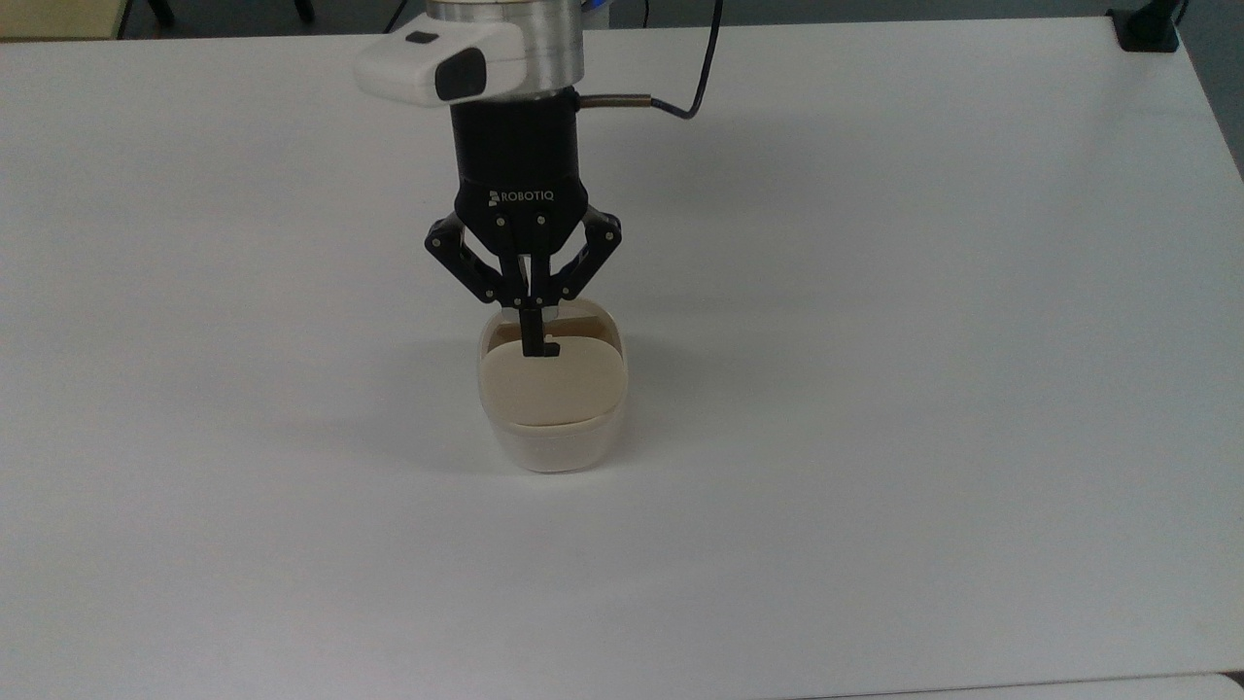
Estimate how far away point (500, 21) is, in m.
0.456
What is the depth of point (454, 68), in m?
0.446
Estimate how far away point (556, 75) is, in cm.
48.3
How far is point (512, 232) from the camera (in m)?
0.548
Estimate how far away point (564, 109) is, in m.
0.504
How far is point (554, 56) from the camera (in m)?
0.477
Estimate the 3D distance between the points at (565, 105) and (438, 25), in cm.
8.2
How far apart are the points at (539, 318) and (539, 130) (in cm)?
13.3
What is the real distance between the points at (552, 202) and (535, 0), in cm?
12.4
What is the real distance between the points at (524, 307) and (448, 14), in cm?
19.2
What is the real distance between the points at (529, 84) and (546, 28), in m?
0.030
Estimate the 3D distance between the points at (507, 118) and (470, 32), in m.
0.053
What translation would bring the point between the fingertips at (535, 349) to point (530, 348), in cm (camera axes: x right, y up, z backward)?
-0.3, 0.1, 0.7
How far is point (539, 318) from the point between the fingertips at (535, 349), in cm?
3.2
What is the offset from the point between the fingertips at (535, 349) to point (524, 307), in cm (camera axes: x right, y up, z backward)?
-0.5, 2.8, 2.4
